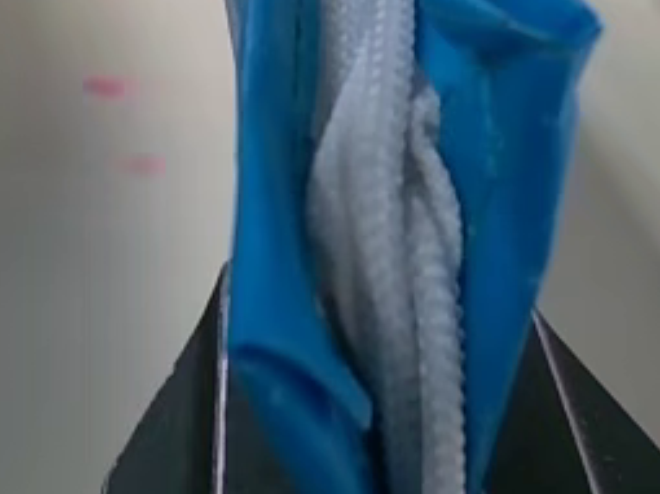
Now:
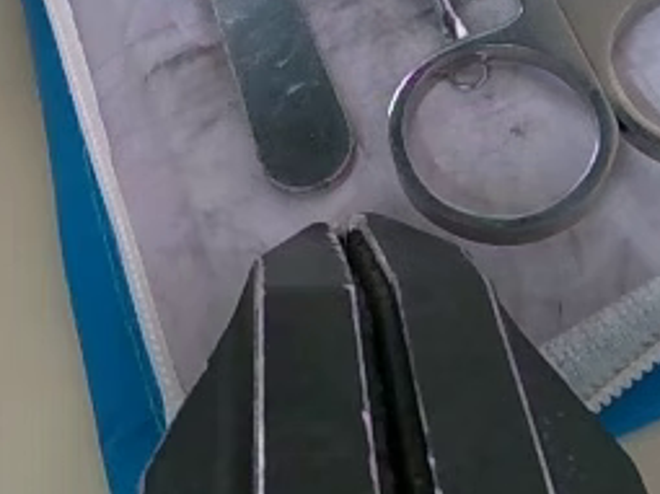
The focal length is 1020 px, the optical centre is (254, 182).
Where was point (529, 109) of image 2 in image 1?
out of view
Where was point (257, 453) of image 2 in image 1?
on the gripper
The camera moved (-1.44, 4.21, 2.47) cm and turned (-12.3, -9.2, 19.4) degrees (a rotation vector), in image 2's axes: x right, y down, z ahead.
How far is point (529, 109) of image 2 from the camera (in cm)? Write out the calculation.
Match in image 1: out of view, so can't triangulate
Depth by eye ~ 10.8 cm
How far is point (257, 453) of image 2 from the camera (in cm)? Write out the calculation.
Match in image 1: it moves with the camera, so can't triangulate
Depth by eye ~ 6.2 cm
